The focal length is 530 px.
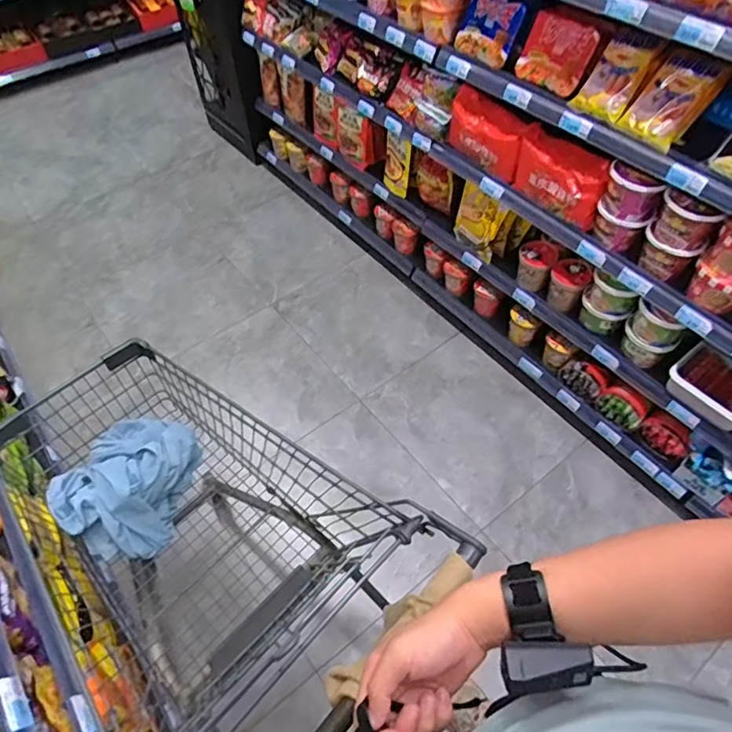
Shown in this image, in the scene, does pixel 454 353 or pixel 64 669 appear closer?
pixel 64 669

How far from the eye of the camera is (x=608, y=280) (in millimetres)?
1449

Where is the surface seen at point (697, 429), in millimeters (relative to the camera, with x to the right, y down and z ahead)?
(909, 174, 1463)

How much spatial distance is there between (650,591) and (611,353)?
127.8 cm

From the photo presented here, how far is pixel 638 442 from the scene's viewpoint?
5.256ft

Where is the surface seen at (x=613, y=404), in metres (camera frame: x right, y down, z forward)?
(0.763, 0.117, 1.640)

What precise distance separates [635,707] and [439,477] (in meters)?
1.288

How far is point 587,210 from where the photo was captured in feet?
4.635

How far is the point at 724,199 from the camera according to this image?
3.611 ft

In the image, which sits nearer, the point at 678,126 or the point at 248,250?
the point at 678,126

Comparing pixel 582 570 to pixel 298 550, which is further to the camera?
pixel 298 550

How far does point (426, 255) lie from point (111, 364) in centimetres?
129.5

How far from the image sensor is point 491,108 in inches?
60.21

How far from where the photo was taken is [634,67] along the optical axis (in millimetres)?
1166

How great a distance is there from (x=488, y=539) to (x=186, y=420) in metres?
0.925

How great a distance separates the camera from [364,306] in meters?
2.184

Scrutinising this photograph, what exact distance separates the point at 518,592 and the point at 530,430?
145.3 cm

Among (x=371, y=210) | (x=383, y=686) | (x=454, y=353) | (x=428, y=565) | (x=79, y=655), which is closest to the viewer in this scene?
(x=383, y=686)

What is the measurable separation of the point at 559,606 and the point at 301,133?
8.012ft

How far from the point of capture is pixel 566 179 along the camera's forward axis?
141.8 centimetres

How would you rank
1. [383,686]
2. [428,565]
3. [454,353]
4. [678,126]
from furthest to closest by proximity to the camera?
[454,353], [428,565], [678,126], [383,686]

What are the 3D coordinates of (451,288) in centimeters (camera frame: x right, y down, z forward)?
(32.1, -29.1, 200.4)

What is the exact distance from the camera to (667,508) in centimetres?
162.2
